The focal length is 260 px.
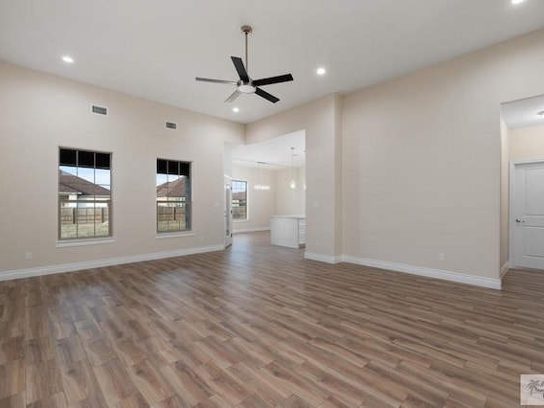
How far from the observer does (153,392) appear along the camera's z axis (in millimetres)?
1851

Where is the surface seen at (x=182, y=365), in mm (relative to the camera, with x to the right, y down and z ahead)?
(-709, 1290, 2154)

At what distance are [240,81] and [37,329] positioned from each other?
3685 mm

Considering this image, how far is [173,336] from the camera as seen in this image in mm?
2625

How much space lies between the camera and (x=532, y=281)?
13.6 ft

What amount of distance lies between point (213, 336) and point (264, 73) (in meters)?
4.35

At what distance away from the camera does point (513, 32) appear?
3506 mm

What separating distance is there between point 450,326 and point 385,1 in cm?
376

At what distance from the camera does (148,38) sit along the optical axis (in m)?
3.94

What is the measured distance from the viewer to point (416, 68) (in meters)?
4.59

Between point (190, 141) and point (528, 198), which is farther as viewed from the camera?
point (190, 141)

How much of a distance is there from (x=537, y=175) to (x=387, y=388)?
5.46 meters

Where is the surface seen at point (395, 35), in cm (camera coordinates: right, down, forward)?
(177, -241, 370)

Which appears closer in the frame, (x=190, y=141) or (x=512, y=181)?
(x=512, y=181)

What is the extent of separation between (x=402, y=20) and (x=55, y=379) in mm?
5154

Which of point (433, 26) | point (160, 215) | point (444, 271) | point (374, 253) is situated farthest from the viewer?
point (160, 215)

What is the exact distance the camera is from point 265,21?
3.50 metres

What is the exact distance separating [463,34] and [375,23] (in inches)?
52.3

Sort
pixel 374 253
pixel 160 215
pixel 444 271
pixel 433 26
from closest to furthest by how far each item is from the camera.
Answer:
1. pixel 433 26
2. pixel 444 271
3. pixel 374 253
4. pixel 160 215

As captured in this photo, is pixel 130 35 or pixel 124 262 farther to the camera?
pixel 124 262

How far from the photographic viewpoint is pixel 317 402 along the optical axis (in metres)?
1.69

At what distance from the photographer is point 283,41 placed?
3911 millimetres

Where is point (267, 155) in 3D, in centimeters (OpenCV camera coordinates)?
(-13, -182, 996)
